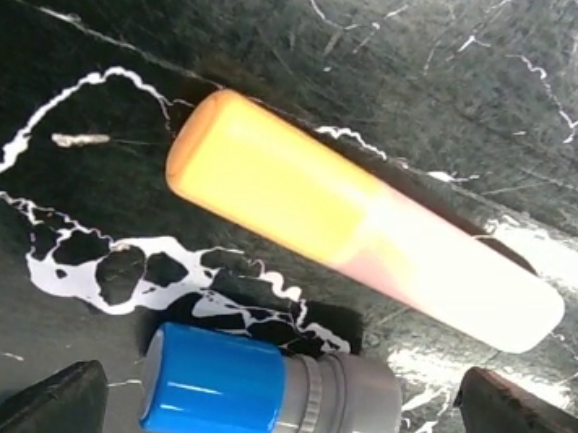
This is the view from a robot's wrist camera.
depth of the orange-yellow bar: 12.4 centimeters
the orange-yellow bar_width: 2.3 centimeters
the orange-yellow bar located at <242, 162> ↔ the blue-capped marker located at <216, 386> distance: 5.8 centimeters
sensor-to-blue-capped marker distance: 15.5 centimeters
